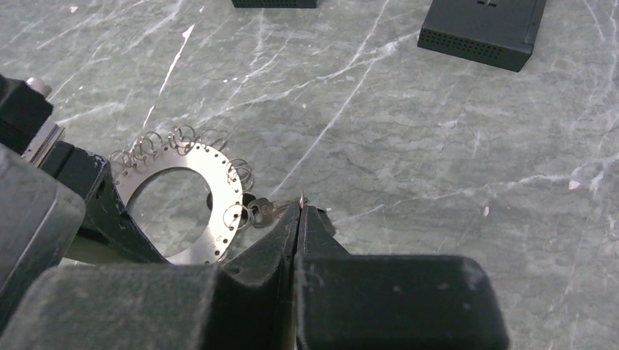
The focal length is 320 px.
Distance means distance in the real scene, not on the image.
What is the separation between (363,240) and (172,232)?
0.17m

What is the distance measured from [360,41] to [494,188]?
0.647 ft

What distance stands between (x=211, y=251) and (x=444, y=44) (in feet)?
0.95

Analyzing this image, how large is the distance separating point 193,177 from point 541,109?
327mm

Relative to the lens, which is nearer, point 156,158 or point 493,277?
point 493,277

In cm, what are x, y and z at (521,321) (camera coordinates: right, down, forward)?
(14.9, 10.7, 22.7)

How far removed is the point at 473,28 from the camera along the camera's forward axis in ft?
0.96

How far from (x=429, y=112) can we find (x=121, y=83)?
334 mm

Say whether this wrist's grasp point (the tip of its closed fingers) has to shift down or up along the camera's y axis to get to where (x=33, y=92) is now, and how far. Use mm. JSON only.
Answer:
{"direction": "up", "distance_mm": 36}

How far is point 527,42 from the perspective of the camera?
0.28m

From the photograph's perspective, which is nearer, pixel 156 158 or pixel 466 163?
pixel 466 163

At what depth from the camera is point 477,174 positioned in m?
0.27

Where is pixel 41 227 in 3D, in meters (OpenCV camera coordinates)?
(-0.054, 0.011, 0.062)

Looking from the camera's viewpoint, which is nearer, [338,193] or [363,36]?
[338,193]

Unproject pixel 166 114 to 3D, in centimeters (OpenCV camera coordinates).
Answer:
(-15.6, -6.2, 33.0)

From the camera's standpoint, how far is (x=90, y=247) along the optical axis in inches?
5.88

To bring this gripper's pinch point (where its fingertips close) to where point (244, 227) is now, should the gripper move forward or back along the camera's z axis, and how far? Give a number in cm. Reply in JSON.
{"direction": "forward", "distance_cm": 12.8}

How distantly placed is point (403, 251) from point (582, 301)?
0.426 ft

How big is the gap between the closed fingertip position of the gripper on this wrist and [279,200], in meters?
0.13

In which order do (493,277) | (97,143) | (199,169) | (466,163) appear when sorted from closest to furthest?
(493,277)
(466,163)
(199,169)
(97,143)

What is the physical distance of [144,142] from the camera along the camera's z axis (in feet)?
1.05

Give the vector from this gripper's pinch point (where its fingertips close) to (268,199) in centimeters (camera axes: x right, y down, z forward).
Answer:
(-3.6, 0.4, 13.4)

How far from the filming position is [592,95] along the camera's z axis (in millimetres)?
282

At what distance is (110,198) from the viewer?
0.446 ft

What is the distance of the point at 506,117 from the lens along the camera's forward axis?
0.28 m

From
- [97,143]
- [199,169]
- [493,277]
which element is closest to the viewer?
[493,277]

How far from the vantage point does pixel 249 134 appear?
310 millimetres
